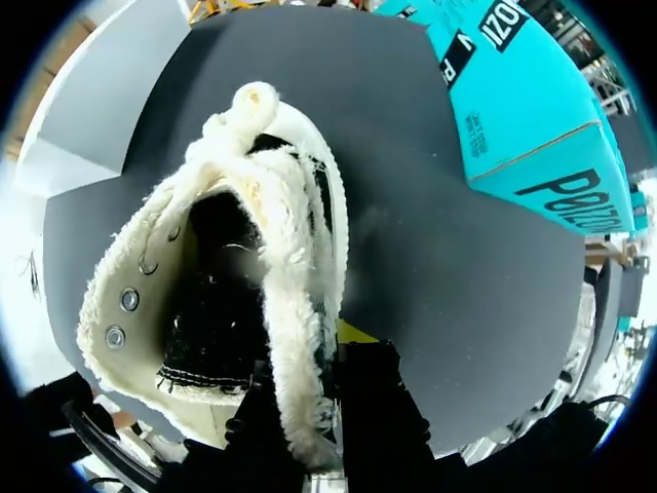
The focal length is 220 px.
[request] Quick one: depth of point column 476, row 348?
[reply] 17.6 cm.
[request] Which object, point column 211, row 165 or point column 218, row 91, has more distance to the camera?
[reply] Point column 218, row 91.
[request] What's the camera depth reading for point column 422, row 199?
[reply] 17.6 cm.
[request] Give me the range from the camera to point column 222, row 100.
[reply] 16.8 cm.
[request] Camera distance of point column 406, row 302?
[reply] 17.2 cm.
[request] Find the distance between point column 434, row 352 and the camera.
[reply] 17.3 cm.
